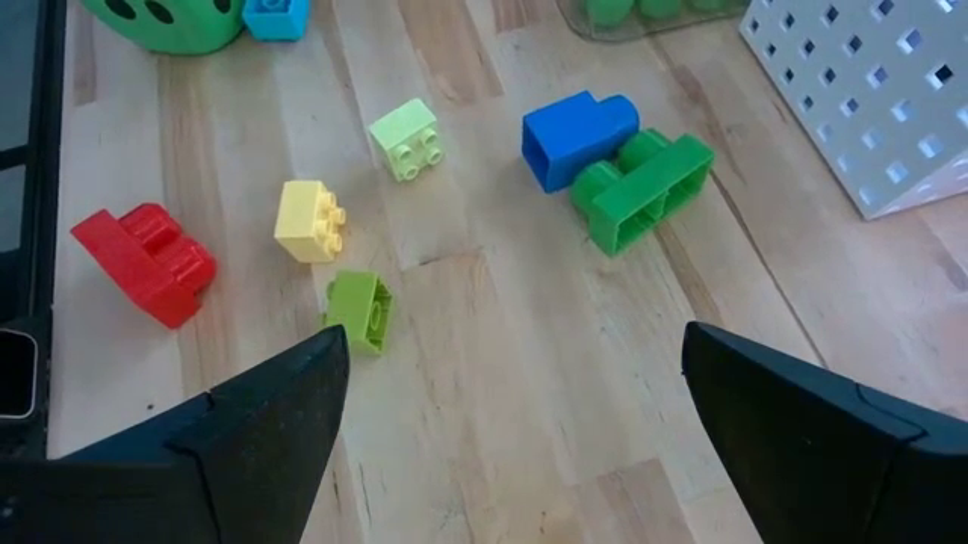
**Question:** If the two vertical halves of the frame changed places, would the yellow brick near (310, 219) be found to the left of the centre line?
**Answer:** No

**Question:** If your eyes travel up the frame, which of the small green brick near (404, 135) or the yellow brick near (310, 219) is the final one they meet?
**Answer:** The small green brick

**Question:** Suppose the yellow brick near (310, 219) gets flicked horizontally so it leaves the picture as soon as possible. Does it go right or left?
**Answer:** Left

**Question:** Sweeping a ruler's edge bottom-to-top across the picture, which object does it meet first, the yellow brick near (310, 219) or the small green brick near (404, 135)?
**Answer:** The yellow brick

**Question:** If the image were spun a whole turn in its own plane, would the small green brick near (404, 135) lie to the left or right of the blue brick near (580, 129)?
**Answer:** Left

